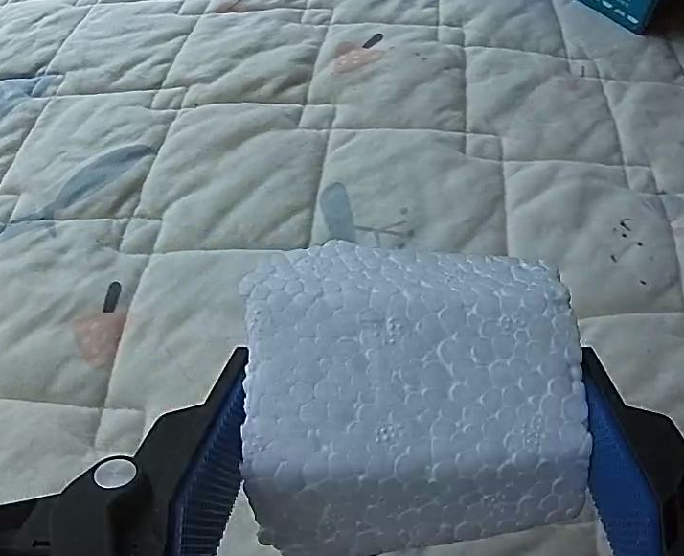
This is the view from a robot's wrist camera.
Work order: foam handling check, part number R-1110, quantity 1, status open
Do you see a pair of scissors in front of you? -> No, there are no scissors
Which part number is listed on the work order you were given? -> R-1110
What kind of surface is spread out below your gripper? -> A cream quilted fabric with printed patterns
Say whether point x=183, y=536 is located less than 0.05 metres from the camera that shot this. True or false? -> False
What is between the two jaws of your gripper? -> A white foam block
